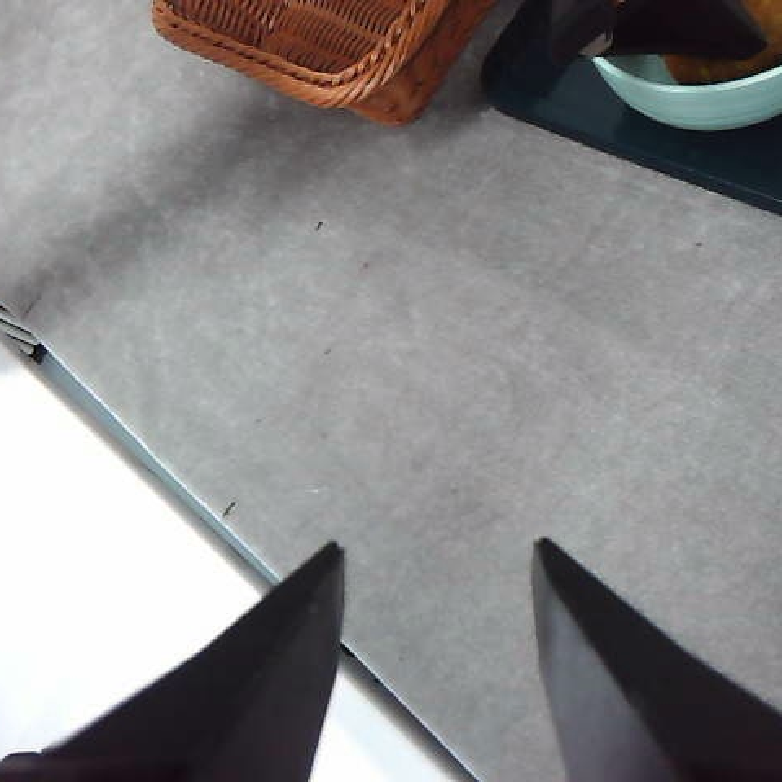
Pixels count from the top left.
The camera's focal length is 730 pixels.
Judging by eye, the mint-green bowl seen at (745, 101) is 27 centimeters from the camera.
Relative to where the jaws point in the wrist view, the mint-green bowl is 7 centimeters up.
The forward offset of the brown wicker basket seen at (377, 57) from the gripper's fingertips along the tool axis is 26 centimeters.
The off-center distance of the brown wicker basket from the gripper centerline is 3 centimeters to the left.
